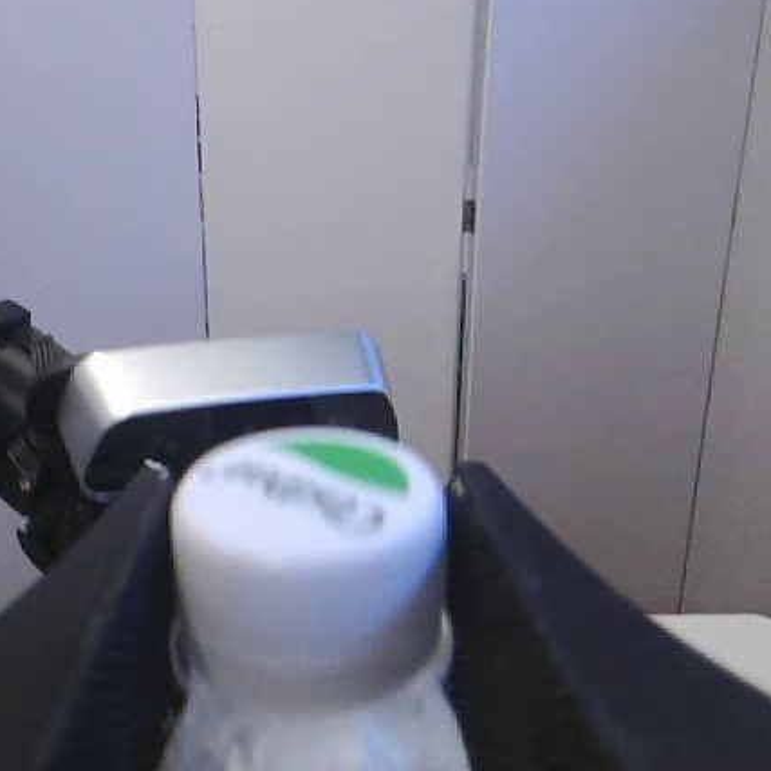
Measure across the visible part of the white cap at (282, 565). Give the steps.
Real size ~ 3.1 cm
Edges: (176, 565), (443, 565)
Size in the image = 443 - 176 = 267 px
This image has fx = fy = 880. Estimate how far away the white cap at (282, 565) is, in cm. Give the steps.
Distance from the camera = focal length * real size / size in the image = 880 * 3.1 / 267 = 10.2 cm
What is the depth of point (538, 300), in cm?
140.5
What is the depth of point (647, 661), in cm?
7.3
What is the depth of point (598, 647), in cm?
7.5
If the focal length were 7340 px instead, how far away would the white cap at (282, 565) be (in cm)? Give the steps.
Distance from the camera = focal length * real size / size in the image = 7340 * 3.1 / 267 = 85.2 cm
